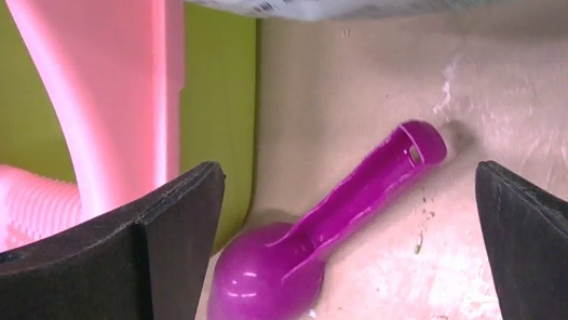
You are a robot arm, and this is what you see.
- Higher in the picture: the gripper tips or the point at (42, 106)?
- the point at (42, 106)
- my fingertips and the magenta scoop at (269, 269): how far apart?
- 131 mm
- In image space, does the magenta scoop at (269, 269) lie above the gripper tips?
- no
